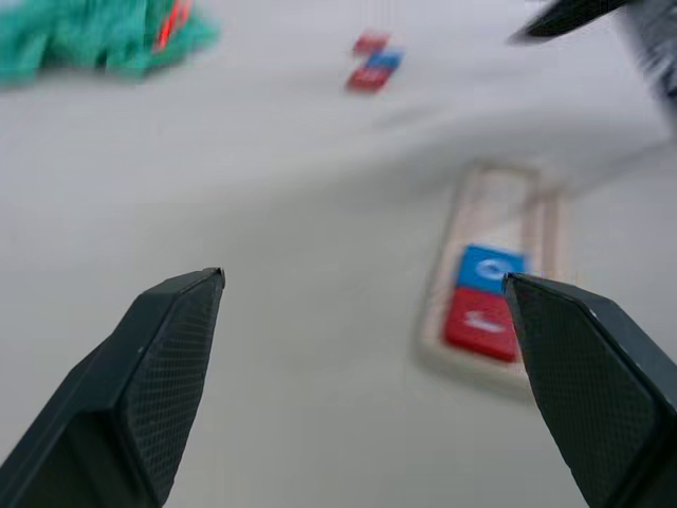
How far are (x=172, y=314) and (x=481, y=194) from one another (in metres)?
0.22

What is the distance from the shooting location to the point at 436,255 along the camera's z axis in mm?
223

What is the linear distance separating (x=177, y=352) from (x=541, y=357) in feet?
0.23

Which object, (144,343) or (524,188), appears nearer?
(144,343)

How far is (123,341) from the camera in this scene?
0.212 feet

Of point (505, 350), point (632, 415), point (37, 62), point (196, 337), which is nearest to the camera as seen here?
point (632, 415)

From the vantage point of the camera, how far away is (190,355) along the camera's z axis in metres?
0.08

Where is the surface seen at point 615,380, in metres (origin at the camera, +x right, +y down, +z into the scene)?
(0.043, 0.019, 0.063)

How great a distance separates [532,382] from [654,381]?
3.3cm

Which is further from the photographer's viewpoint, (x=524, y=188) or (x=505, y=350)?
(x=524, y=188)

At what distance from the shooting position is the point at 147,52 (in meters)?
0.39

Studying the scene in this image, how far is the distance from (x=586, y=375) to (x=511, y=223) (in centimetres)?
17.3

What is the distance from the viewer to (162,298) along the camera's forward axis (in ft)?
0.24

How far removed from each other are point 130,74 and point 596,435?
434mm

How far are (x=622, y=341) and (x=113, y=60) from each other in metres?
0.44

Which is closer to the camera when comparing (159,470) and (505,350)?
(159,470)

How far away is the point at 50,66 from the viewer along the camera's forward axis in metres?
0.39

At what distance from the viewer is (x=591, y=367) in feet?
0.22

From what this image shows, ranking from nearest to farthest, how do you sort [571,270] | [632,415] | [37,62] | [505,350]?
[632,415]
[505,350]
[571,270]
[37,62]

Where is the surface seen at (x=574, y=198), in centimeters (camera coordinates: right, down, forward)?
(14.6, -3.6, 25.2)

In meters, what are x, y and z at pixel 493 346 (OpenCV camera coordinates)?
(0.065, 0.037, 0.171)

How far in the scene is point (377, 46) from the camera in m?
0.41

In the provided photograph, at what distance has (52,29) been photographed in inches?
14.56
